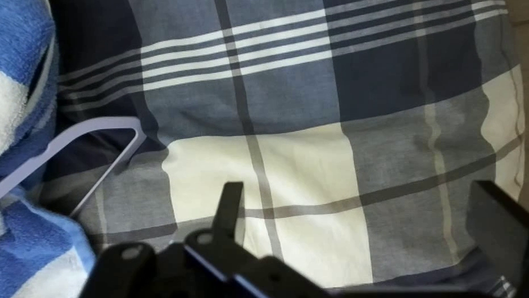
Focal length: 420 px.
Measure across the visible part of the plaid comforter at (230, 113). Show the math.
True size: about 45.8 cm
Edges: (59, 113), (523, 113)
Size in pixels = 523 - 59 = 464 px
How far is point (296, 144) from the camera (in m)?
0.34
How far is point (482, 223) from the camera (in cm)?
14.9
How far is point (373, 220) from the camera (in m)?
0.34
